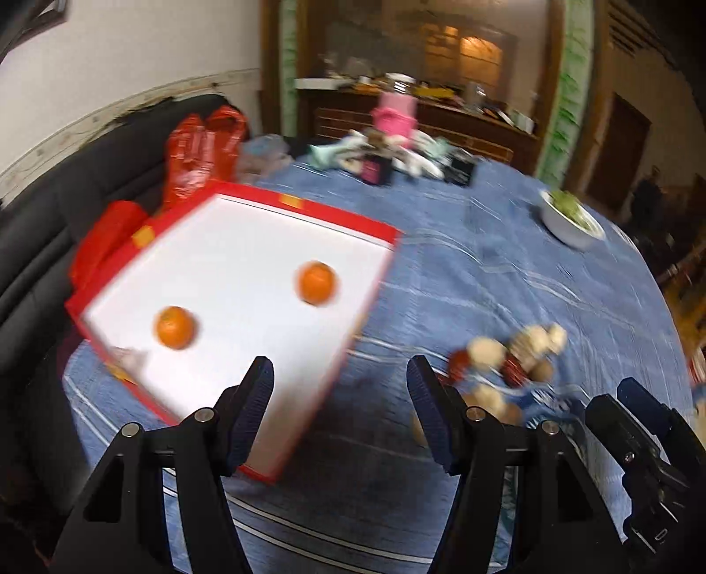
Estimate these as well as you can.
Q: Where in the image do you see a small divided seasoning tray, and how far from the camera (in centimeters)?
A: no small divided seasoning tray visible
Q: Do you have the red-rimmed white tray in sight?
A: yes
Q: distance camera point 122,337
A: 18.5 cm
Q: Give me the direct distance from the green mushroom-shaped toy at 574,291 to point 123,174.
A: no green mushroom-shaped toy visible
